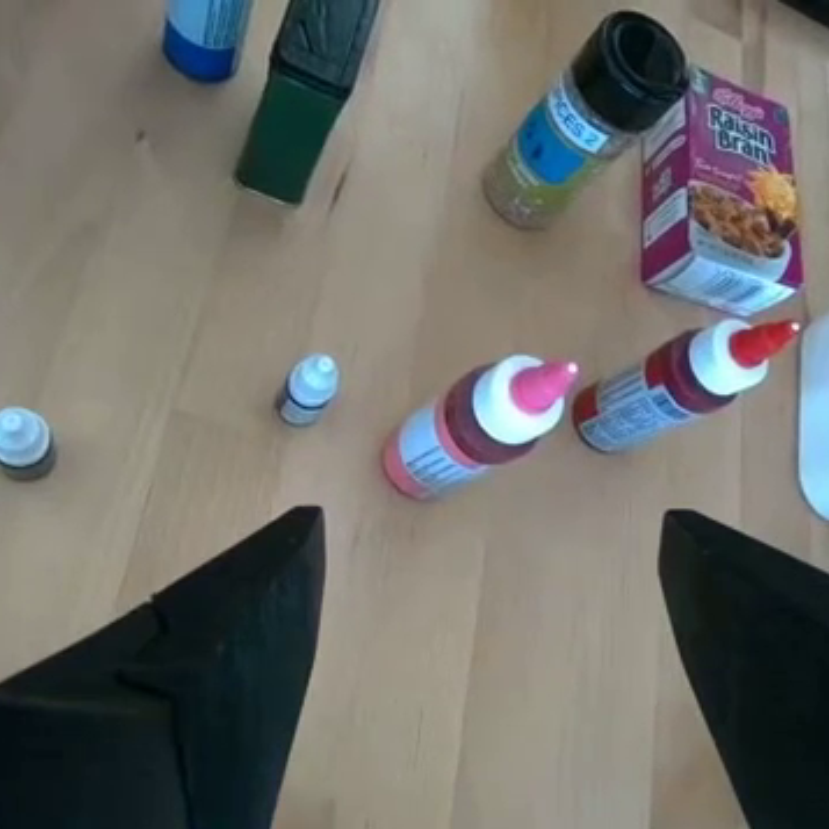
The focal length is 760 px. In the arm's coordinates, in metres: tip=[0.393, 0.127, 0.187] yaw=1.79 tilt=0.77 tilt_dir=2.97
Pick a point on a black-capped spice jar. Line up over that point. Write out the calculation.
Black-capped spice jar: at (567, 128)
Going straight down, the gripper lands at: (273, 625)
Gap right in the picture ≈ 0.098 m
Gap up in the picture ≈ 0.205 m
Picture right, in the arm's axes = (cos(yaw), sin(yaw)) = (cos(1.79), sin(1.79)) = (-0.217, 0.976)
Picture up, in the arm's axes = (-sin(yaw), cos(yaw)) = (-0.976, -0.217)
Move = gap right × picture right + gap up × picture up = 0.098 × (-0.217, 0.976) + 0.205 × (-0.976, -0.217) = (-0.221, 0.051) m
New position = tip + move = (0.393, 0.127) + (-0.221, 0.051) = (0.172, 0.178) m
Length of the move = √((-0.221)² + 0.051²) = 0.227 m
Lined up before moving (within 0.02 m)? 0.227 ≥ 0.02, so no
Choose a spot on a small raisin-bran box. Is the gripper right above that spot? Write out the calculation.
Small raisin-bran box: at (721, 193)
Going straight down, the gripper lands at: (273, 625)
Gap right in the picture ≈ 0.207 m
Gap up in the picture ≈ 0.220 m
Picture right, in the arm's axes = (cos(yaw), sin(yaw)) = (cos(1.79), sin(1.79)) = (-0.217, 0.976)
Picture up, in the arm's axes = (-sin(yaw), cos(yaw)) = (-0.976, -0.217)
Move = gap right × picture right + gap up × picture up = 0.207 × (-0.217, 0.976) + 0.220 × (-0.976, -0.217) = (-0.260, 0.154) m
New position = tip + move = (0.393, 0.127) + (-0.260, 0.154) = (0.133, 0.281) m
Length of the move = √((-0.260)² + 0.154²) = 0.302 m
Lined up (within 0.02 m)? 0.302 ≥ 0.02, so no
